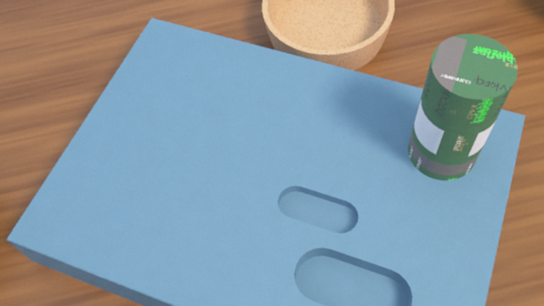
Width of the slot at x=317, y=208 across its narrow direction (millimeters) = 17
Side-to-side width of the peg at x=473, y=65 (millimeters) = 33
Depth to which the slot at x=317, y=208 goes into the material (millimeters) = 6
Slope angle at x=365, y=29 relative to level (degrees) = 0
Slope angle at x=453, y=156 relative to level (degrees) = 90
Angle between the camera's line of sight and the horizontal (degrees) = 59
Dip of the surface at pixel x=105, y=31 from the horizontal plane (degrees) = 0
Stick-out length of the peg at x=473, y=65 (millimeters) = 66
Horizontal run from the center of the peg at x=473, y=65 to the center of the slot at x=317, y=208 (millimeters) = 68
